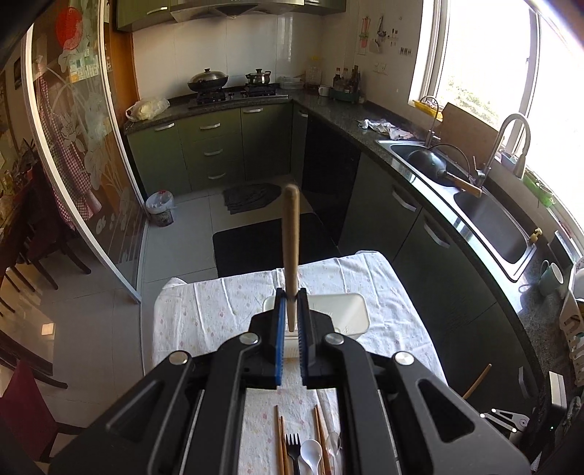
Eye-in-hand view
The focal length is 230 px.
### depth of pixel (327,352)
7.8 cm or so.

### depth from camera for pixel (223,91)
About 145.5 cm from the camera.

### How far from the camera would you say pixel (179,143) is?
I'd estimate 141.4 cm.

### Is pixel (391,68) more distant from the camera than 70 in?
no

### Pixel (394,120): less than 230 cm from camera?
yes

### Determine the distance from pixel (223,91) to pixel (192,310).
About 171.0 cm apart.

